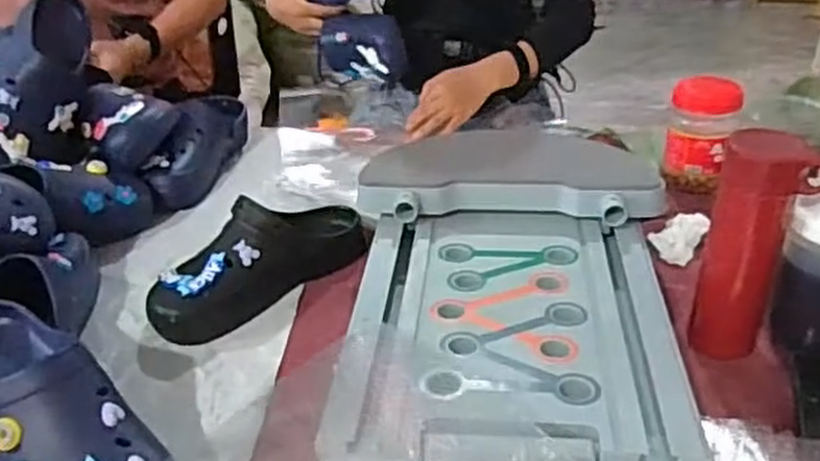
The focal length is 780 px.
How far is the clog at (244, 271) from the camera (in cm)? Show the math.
Edge pixels: (151, 327), (355, 210)
True span ~ 26.7 cm
Span in the image = sqrt((355 - 151)**2 + (327 - 210)**2) = 235 px
Depth = focal length * true span / span in the image = 780 * 26.7 / 235 = 88.6 cm
